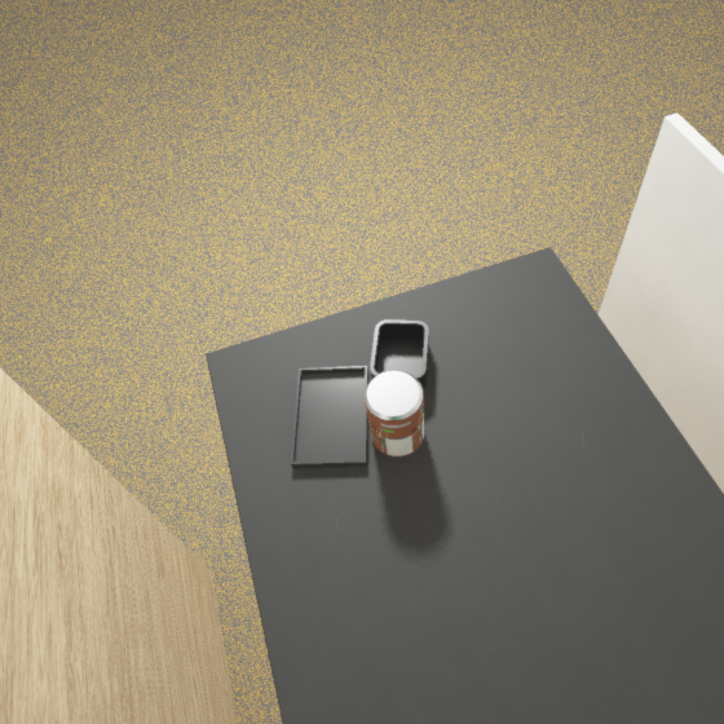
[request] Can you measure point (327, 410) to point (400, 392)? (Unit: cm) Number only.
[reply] 15.8
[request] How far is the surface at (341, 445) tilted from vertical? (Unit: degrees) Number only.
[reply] 90
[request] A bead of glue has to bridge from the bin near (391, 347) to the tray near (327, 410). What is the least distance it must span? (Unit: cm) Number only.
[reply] 0.7
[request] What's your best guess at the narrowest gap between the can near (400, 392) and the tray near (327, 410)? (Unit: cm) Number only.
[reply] 0.6
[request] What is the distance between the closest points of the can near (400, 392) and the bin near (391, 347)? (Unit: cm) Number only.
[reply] 2.8
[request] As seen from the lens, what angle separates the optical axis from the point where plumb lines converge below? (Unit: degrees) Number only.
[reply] 35
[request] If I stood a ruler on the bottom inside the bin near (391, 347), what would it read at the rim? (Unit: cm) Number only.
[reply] 3.7
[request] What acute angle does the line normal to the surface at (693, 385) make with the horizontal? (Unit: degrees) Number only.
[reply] 0
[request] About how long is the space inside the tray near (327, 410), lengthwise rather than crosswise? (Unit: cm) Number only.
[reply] 15.0
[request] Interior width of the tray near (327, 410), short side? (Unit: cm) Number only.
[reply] 9.7
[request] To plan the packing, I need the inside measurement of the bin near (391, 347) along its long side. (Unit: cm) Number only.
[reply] 9.2
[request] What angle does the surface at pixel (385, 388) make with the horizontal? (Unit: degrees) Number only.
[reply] 0
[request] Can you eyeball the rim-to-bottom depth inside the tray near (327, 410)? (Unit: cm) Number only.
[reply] 1.1
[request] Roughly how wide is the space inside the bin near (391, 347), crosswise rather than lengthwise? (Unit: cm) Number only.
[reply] 6.9
